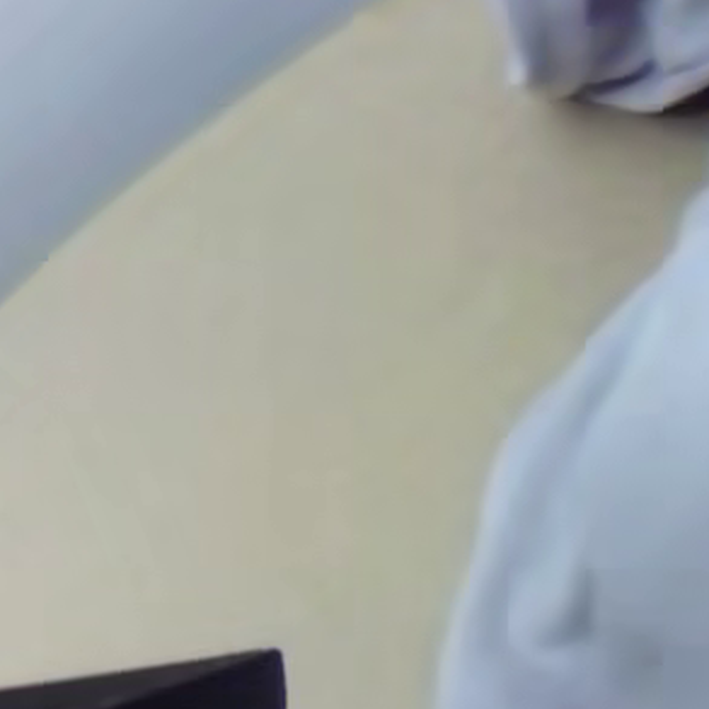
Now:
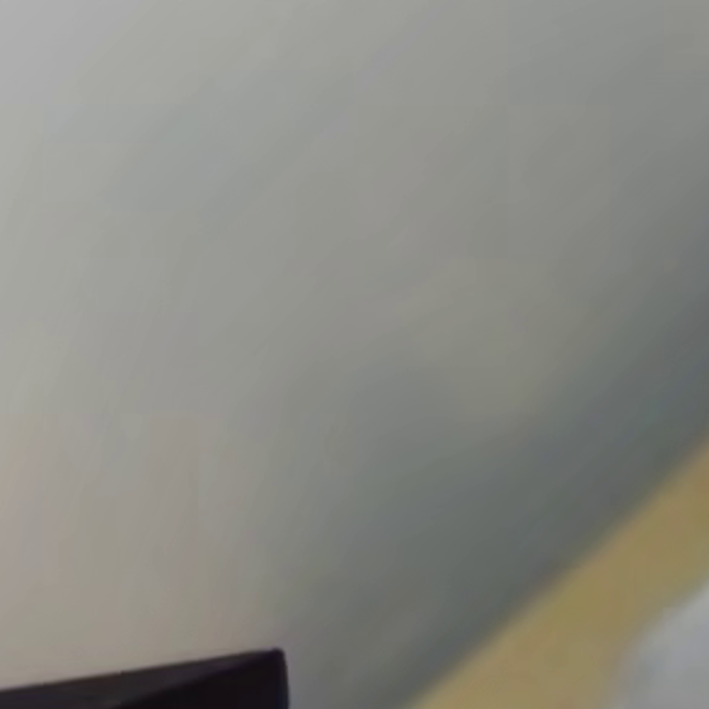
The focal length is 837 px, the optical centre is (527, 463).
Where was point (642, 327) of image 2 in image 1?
[183, 51]
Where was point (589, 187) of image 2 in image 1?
out of view
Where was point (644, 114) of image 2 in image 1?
out of view
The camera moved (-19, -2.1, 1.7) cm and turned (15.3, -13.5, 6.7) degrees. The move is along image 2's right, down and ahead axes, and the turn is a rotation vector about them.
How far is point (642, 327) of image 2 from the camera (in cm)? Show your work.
Same point in image 1: (183, 51)
Lens distortion: too large to triangulate
Estimated depth ≈ 50.9 cm
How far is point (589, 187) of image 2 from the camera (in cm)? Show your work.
Same point in image 1: out of view, so can't triangulate
Estimated depth ≈ 45.1 cm
